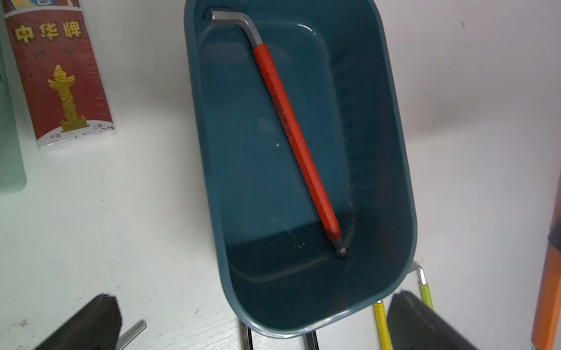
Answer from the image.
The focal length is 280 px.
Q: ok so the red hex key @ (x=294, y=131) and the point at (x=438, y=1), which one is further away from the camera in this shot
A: The point at (x=438, y=1)
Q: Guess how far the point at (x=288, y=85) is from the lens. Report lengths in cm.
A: 27.0 centimetres
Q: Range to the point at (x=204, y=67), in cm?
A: 23.4 centimetres
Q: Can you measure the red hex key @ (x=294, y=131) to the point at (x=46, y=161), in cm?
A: 19.5 centimetres
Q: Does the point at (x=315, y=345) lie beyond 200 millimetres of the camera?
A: Yes
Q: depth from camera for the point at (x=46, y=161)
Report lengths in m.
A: 0.189 metres
